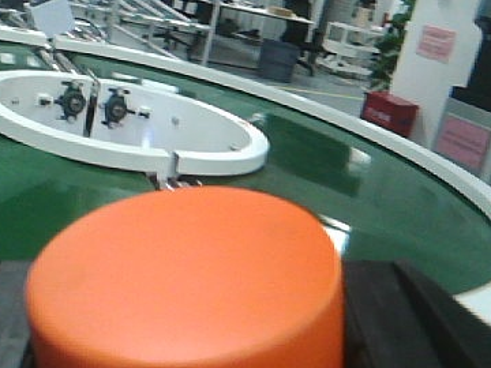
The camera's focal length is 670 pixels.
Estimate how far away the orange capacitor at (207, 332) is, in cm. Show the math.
True size ≈ 4.2 cm
Endpoints: (33, 332), (341, 332)
Size in the image = 341 - 33 = 308 px
Distance = focal length · true size / size in the image = 670 · 4.2 / 308 = 9.1 cm
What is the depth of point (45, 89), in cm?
155.8
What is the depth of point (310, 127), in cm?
187.7
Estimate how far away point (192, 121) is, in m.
1.640
